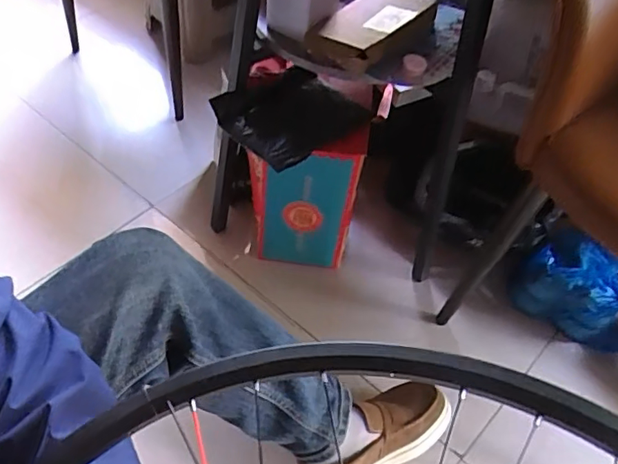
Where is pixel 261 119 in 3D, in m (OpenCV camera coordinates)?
(-0.083, -0.184, 0.913)

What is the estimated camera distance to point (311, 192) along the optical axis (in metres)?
0.935

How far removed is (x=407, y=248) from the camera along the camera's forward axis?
1218 millimetres

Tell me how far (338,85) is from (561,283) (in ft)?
1.654

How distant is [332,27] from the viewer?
0.784m

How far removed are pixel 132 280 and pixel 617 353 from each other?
2.846 ft

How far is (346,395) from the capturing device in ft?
2.409

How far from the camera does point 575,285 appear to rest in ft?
3.150

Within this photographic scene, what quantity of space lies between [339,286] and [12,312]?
723 mm

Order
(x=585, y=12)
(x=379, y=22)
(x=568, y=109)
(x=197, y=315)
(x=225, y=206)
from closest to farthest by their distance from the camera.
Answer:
1. (x=197, y=315)
2. (x=585, y=12)
3. (x=568, y=109)
4. (x=379, y=22)
5. (x=225, y=206)

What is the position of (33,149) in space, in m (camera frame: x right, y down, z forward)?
(-0.681, -0.203, 1.295)

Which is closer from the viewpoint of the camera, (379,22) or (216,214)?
(379,22)

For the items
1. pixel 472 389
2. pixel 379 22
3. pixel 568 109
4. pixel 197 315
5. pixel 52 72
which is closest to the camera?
pixel 472 389

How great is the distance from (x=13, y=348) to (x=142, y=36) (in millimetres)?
1399

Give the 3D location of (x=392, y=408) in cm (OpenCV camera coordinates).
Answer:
(12.1, 26.0, 79.9)

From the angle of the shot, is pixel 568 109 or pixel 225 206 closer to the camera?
pixel 568 109

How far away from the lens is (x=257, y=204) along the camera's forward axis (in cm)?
100.2

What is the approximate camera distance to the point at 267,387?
663mm

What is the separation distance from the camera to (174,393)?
35.5cm

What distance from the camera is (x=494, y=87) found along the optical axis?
1112mm

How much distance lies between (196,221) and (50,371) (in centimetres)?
76.1

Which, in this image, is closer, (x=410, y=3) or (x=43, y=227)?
(x=410, y=3)

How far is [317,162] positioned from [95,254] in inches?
17.82
